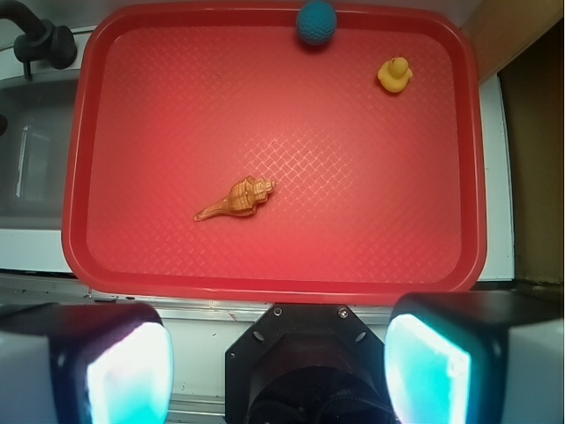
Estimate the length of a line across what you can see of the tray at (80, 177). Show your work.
Real size ≈ 42.9 cm
Edge pixels: (70, 146), (483, 159)
Size in the image = sqrt((483 - 70)^2 + (159 - 146)^2) = 413 px
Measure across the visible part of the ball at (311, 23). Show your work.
Real size ≈ 4.2 cm
Edge pixels: (296, 23), (336, 23)
Size in the image = 336 - 296 = 40 px
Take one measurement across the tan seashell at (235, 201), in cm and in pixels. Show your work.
Real size ≈ 2.7 cm
Edge pixels: (229, 193), (246, 215)
Size in the image = sqrt((246 - 229)^2 + (215 - 193)^2) = 28 px
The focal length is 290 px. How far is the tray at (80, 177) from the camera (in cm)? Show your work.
Depth = focal length * real size / size in the image = 290 * 42.9 / 413 = 30.1 cm
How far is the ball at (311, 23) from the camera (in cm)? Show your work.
Depth = focal length * real size / size in the image = 290 * 4.2 / 40 = 30.4 cm
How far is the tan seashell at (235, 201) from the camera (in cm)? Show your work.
Depth = focal length * real size / size in the image = 290 * 2.7 / 28 = 28.0 cm
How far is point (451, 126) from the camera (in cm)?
30.2
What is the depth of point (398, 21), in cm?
30.1
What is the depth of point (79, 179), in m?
0.297
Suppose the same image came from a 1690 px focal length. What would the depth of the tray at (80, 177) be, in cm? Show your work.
Depth = focal length * real size / size in the image = 1690 * 42.9 / 413 = 175.5 cm
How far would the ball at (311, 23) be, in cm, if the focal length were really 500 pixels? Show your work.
Depth = focal length * real size / size in the image = 500 * 4.2 / 40 = 52.5 cm
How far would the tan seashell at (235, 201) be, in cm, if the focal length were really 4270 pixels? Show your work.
Depth = focal length * real size / size in the image = 4270 * 2.7 / 28 = 411.8 cm
